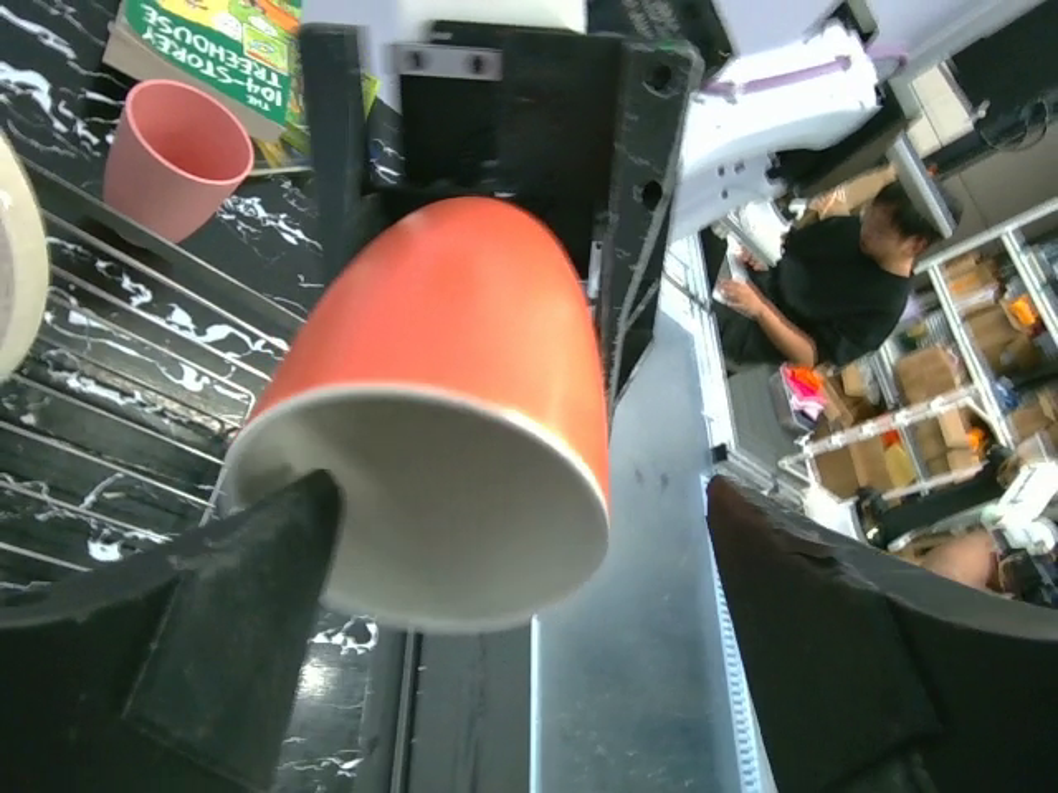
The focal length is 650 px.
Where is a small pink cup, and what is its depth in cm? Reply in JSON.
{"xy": [182, 152], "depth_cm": 46.2}
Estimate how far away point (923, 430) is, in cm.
309.4
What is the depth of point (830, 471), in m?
3.264
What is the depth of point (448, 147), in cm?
22.5
